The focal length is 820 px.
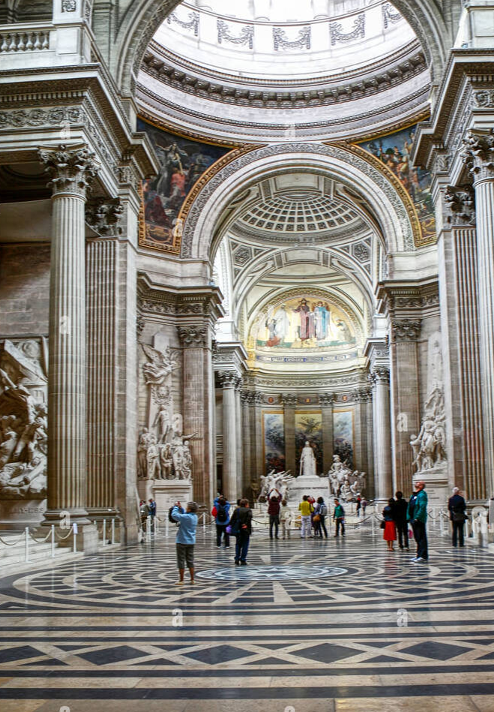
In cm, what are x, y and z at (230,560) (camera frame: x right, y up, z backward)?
(-29, -371, -1486)

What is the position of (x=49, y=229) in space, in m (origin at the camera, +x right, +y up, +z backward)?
(-4.62, 2.96, -19.51)

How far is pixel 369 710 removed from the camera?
4.37 m

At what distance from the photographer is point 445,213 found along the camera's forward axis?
63.2 ft

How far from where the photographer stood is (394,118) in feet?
110

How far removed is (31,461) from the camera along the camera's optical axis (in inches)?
726

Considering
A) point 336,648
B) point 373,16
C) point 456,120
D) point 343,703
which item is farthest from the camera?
point 373,16

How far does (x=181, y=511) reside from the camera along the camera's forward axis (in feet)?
33.9

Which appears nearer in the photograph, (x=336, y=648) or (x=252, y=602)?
(x=336, y=648)

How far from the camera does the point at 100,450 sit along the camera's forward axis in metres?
18.4

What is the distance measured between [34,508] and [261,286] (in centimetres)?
3707

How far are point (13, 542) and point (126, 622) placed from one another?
7859 millimetres

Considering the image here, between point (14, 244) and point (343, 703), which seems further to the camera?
point (14, 244)

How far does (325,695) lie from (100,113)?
15.4 meters

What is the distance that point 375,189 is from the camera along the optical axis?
34.3 metres

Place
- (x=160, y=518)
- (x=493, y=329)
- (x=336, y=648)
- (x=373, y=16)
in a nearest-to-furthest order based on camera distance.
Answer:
(x=336, y=648) < (x=493, y=329) < (x=160, y=518) < (x=373, y=16)

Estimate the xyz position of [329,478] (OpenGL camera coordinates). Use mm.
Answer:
(4510, -6672, -44471)

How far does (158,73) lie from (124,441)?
1976cm

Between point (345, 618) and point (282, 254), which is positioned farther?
point (282, 254)

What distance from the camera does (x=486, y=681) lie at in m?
4.91

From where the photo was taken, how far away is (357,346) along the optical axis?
54.8 m

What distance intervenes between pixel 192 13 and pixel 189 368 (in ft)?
51.4

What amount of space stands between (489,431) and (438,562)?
3.10 meters
